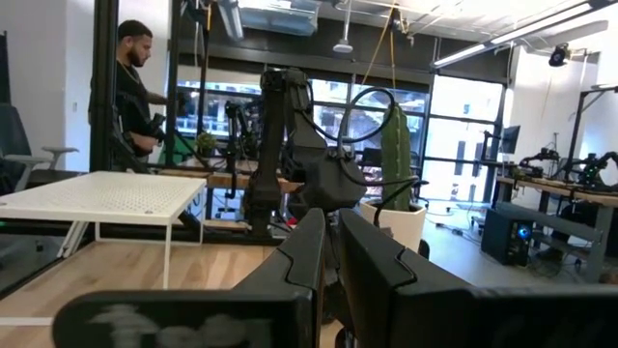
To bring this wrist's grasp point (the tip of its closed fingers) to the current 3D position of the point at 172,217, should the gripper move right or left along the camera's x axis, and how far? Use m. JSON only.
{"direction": "left", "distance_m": 0.188}

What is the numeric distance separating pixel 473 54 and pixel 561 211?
8.112ft

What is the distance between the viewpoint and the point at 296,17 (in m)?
4.088

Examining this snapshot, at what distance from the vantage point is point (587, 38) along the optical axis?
395.1 centimetres

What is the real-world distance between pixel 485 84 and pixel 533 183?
7.091 ft

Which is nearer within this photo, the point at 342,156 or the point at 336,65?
the point at 342,156

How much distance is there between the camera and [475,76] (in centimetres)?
473.0

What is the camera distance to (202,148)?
2071 millimetres

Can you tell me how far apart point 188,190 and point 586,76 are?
5.100 m

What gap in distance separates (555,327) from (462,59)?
17.747 ft

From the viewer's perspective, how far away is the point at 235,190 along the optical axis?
1.670 meters

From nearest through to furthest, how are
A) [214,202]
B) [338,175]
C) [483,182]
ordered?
1. [338,175]
2. [214,202]
3. [483,182]

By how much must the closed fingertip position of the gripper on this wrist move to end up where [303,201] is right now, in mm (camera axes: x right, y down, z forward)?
(-15, 20, 301)

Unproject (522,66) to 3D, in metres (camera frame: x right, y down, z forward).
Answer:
(3.077, -1.502, 4.434)

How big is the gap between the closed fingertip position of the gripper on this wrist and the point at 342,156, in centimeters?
28.5

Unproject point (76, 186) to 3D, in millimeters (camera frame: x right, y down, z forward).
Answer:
(-386, 24, 523)

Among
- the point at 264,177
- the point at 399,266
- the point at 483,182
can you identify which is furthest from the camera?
the point at 483,182

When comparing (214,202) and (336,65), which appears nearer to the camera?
(214,202)

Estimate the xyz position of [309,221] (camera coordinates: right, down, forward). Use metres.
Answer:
(0.001, 0.015, 0.093)

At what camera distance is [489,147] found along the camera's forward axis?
446.0 centimetres

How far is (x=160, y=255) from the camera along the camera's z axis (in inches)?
25.33

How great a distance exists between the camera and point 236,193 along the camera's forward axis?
168.8 cm

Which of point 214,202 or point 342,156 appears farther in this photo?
point 214,202

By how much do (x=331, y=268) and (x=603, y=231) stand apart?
3311mm

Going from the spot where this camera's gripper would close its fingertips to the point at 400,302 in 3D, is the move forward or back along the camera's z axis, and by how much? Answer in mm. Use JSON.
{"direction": "back", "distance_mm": 51}

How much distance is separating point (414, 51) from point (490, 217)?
262.9 cm

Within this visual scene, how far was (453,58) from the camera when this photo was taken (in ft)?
14.964
